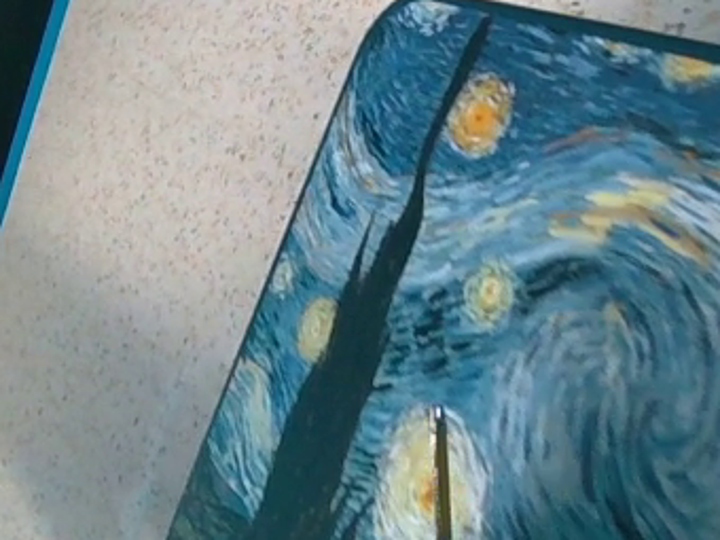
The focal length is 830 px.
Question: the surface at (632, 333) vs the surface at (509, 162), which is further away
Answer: the surface at (509, 162)

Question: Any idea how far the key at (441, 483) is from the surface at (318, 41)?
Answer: approximately 9.3 inches

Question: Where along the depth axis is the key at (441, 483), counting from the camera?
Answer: approximately 4.3 inches

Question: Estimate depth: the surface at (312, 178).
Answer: approximately 6.0 inches

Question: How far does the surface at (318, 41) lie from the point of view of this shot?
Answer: approximately 12.5 inches

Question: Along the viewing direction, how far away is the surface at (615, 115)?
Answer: approximately 3.9 inches

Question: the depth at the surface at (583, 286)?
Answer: approximately 3.9 inches

